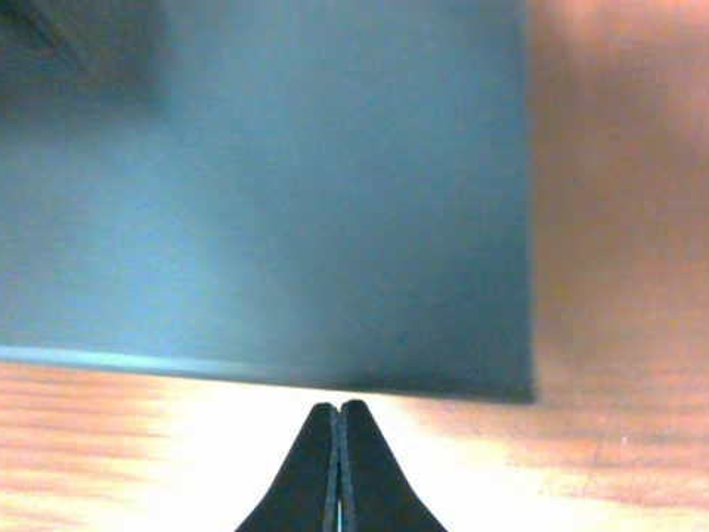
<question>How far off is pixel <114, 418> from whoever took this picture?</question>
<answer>188 mm</answer>
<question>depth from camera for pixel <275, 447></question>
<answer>176 mm</answer>
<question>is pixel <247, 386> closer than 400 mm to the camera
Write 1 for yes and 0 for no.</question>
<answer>1</answer>
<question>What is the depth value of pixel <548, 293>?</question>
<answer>173 mm</answer>
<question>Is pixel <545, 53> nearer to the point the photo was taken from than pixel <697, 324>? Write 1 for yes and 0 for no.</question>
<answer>0</answer>
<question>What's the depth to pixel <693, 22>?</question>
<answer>184 mm</answer>
